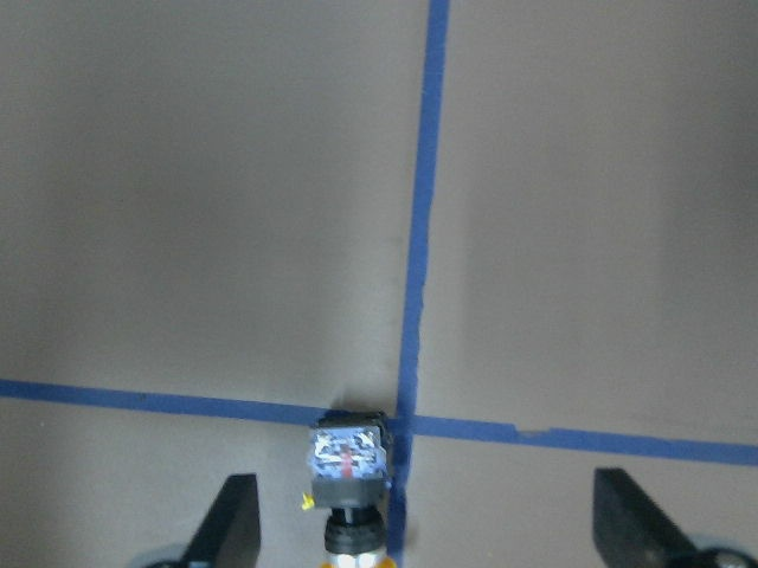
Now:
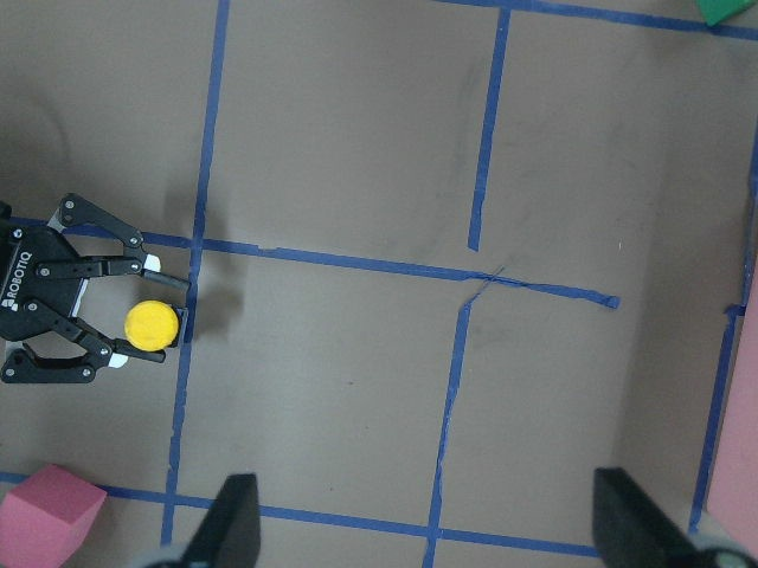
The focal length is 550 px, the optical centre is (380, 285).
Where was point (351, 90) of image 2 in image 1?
[687, 128]
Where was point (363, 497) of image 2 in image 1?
out of view
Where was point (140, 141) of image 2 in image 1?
[296, 247]
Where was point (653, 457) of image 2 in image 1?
out of view
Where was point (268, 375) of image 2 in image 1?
out of view
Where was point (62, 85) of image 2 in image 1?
[160, 160]
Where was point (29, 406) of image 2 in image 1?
out of view
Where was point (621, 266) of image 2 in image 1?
out of view
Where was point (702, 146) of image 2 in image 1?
out of view
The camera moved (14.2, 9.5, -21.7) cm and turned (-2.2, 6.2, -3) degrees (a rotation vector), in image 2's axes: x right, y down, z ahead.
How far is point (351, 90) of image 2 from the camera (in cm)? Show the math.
In image 1: (687, 128)
Lens distortion: small
Corrected for the turn = (687, 128) rotated by (2.2, -6.2, 3) degrees = (624, 128)
Disparity in x = 624 - 351 = 273 px
Pixels from centre = 624 - 380 = 244 px
Depth = (focal length * move right - pixels from centre * move ahead) / disparity = (550 * 14.2 - 244 * (-21.7)) / 273 = (7810 - (-5294.8)) / 273 = 13104.8 / 273 = 48.0 cm
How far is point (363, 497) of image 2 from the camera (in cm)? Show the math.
In image 1: out of view, so can't triangulate
Depth: about 49.9 cm
